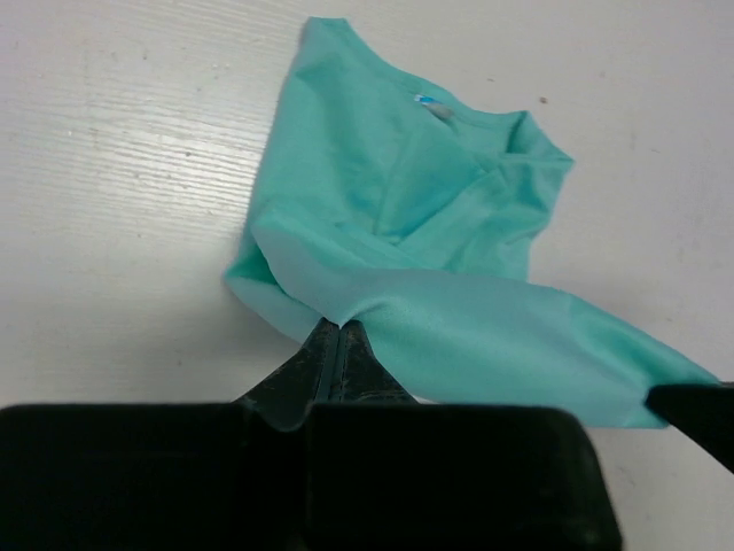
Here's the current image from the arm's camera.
farther from camera (pixel x=590, y=161 vs pixel x=701, y=510) = pixel x=701, y=510
3D distance between pixel x=383, y=165 and pixel x=701, y=510 (cm) = 54
pixel x=283, y=231 range from camera (cm) = 28
